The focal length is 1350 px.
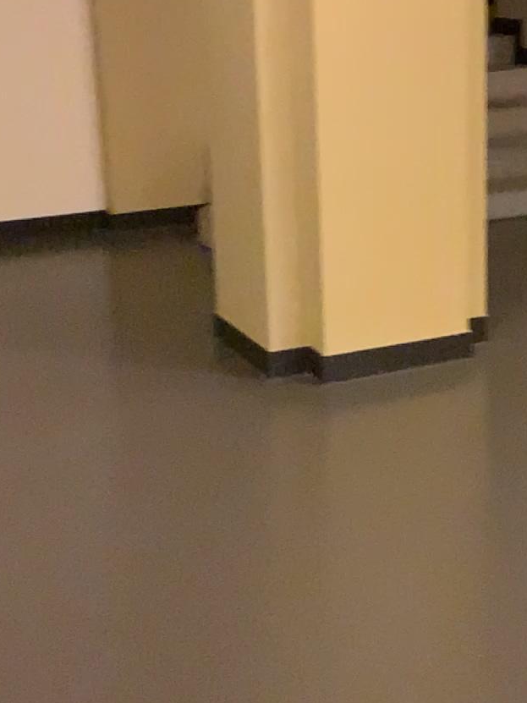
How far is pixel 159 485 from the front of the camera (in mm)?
3598

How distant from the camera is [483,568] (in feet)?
10.0

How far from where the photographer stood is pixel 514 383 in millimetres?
4233

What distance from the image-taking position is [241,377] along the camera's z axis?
14.4 feet

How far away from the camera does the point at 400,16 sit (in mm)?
4062

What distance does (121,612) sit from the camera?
2.96 m

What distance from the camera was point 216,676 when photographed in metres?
2.70

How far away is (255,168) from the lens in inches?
171

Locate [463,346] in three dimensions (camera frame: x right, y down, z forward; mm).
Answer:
(679, -18, 4548)

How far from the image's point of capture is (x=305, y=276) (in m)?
4.23

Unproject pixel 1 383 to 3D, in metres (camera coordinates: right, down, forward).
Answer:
(-0.83, 0.10, 4.44)

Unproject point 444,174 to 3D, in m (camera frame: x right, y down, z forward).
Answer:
(0.58, -0.57, 4.29)
